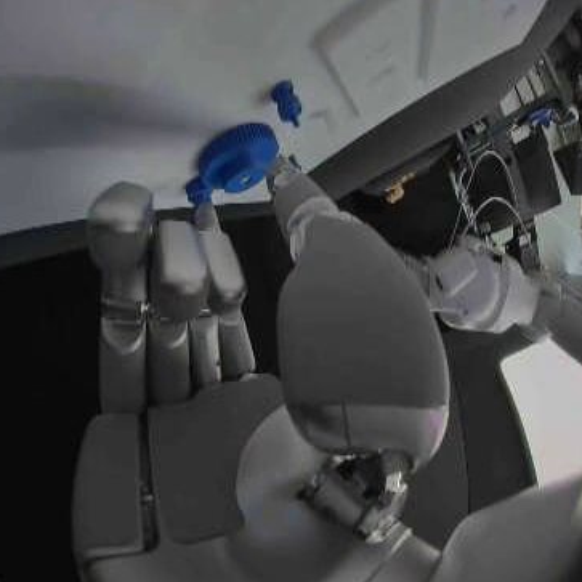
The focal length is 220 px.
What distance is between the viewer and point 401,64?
10.6cm

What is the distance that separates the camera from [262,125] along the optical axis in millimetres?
120

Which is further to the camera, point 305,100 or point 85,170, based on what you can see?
point 305,100

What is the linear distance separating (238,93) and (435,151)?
1376 mm

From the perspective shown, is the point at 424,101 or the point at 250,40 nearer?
the point at 250,40

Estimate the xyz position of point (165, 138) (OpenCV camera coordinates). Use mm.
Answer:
(-66, -65, 91)

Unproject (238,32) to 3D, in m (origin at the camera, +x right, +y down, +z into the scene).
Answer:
(-0.017, -0.077, 0.055)

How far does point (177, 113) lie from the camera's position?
79 millimetres

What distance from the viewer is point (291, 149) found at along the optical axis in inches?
7.10

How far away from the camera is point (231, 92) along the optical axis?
0.278ft

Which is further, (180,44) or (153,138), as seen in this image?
(153,138)

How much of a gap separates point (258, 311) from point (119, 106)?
0.877 meters

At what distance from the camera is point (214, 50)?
5.8cm

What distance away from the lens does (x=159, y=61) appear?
50 mm

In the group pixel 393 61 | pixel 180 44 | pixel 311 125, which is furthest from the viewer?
pixel 311 125

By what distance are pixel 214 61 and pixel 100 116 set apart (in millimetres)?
53

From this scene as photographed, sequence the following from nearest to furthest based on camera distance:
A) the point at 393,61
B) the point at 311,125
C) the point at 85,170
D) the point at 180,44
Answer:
the point at 180,44
the point at 85,170
the point at 393,61
the point at 311,125

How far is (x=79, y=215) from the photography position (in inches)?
3.95

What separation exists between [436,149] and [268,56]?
4.454 feet

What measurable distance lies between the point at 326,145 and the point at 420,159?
123.5cm

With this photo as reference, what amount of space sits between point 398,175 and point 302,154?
1347 millimetres

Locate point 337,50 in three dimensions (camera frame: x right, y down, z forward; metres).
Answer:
(0.027, -0.091, 0.077)

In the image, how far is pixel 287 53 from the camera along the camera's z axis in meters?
0.076
